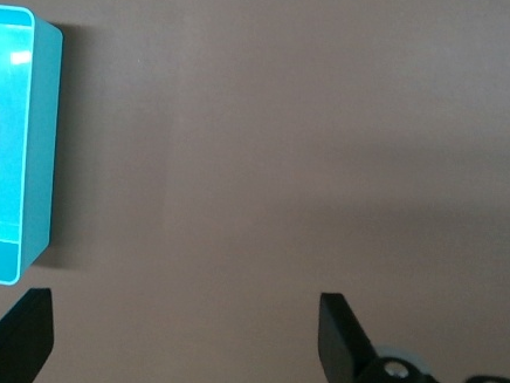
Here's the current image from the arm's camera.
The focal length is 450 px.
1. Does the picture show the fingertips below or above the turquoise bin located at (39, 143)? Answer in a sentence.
In the picture, the fingertips are below the turquoise bin located at (39, 143).
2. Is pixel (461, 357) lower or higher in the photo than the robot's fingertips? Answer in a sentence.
In the photo, pixel (461, 357) appears lower than the robot's fingertips.
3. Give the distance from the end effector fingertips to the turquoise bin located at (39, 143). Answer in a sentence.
Distance from the claw tips to the turquoise bin located at (39, 143) is estimated at 43.6 centimetres.
